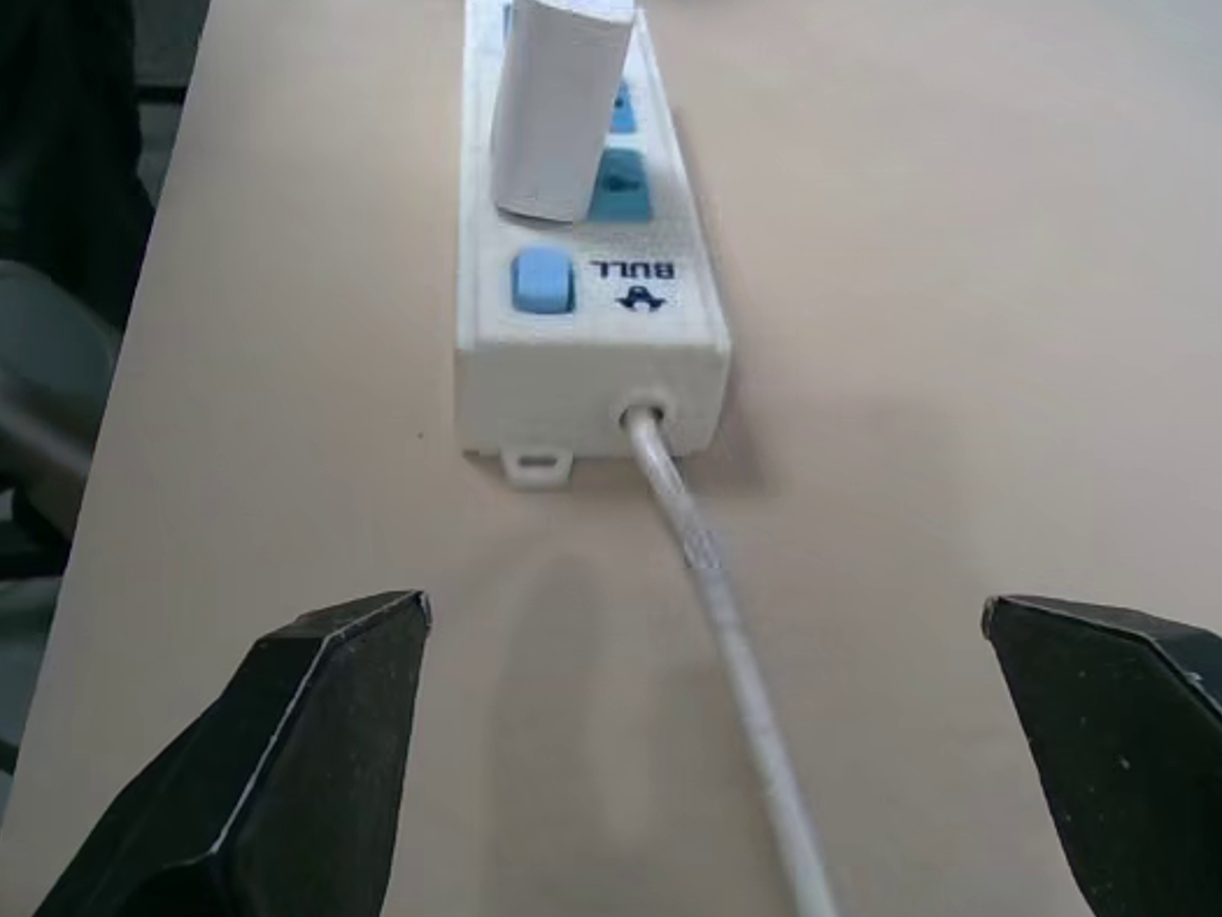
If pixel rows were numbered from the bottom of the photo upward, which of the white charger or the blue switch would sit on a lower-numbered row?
The blue switch.
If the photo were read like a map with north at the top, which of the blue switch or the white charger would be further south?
The blue switch.
